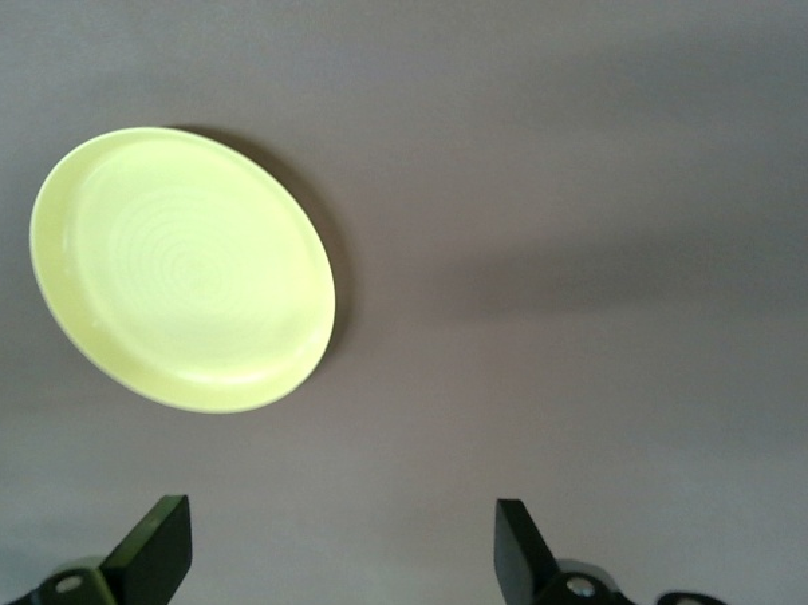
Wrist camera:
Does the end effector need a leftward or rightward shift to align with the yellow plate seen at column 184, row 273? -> Left.
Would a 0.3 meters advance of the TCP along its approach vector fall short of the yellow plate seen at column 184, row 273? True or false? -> False.
